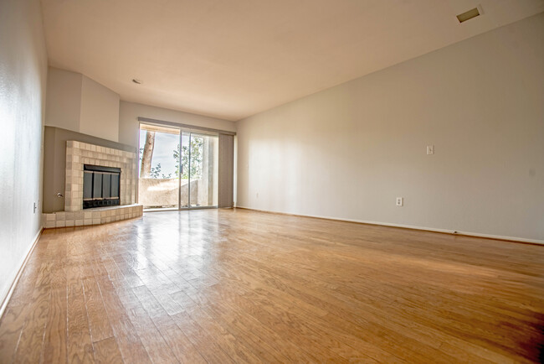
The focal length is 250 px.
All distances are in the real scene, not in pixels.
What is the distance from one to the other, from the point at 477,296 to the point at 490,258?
103 centimetres

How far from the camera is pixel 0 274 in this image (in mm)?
1309

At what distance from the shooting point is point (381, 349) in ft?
3.15

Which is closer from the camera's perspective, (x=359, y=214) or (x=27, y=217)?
(x=27, y=217)

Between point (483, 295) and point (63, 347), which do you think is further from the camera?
point (483, 295)

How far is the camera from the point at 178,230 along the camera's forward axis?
3.51 metres

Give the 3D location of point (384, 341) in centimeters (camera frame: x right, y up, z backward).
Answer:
(45, -64, -101)

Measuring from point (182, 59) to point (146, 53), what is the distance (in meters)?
0.46

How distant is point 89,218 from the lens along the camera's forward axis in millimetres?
3865

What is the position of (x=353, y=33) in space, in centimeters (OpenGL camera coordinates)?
(99, 179, -304)

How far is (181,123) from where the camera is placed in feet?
20.6

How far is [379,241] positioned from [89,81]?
5.22m

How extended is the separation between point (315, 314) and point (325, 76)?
13.0ft

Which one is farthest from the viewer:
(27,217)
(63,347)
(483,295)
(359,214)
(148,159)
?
(148,159)

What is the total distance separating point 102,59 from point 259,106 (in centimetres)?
317

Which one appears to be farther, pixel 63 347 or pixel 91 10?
pixel 91 10

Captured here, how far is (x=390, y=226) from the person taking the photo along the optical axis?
12.6ft

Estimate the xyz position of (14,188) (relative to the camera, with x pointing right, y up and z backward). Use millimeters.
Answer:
(-1703, -42, -1666)

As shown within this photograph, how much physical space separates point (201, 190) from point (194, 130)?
1.59 metres

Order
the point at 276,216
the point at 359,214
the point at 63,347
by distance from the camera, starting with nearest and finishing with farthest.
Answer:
the point at 63,347 < the point at 359,214 < the point at 276,216

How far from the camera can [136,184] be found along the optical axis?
539cm

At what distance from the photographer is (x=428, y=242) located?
2.79 meters

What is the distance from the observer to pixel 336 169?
462 centimetres
